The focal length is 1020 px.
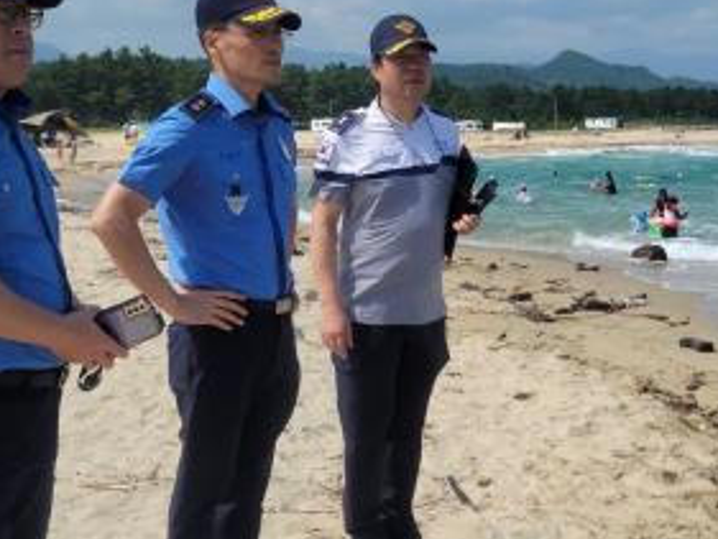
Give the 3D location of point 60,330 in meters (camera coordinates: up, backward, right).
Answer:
(-0.14, -2.35, -0.66)

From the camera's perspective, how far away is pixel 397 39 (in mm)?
4087

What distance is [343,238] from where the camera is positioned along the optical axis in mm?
4196

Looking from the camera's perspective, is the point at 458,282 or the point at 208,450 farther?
the point at 458,282

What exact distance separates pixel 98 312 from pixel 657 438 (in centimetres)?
491

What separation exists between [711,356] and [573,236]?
13.8 meters

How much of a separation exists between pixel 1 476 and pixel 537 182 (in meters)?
44.8

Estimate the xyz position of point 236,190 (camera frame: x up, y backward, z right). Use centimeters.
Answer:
(26, -338, -39)

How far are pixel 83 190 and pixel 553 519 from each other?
33.9 m

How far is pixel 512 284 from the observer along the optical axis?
50.6 ft

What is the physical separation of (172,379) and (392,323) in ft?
3.43

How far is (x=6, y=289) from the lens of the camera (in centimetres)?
229

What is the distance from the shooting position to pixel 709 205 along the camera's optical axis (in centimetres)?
3285

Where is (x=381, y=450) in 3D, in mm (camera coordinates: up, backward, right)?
(-775, -4337, 102)

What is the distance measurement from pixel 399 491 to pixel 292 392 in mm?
1076

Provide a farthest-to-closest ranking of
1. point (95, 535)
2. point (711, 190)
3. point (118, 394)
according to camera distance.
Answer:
point (711, 190), point (118, 394), point (95, 535)

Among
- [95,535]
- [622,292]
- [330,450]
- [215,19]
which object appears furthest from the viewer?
[622,292]

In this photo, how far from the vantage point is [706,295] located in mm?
14333

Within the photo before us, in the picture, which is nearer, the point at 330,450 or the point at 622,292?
the point at 330,450

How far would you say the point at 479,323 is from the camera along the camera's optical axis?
11.8 metres

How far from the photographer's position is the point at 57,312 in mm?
2463

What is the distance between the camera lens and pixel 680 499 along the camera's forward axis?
5446 mm

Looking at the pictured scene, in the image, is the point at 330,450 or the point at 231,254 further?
the point at 330,450
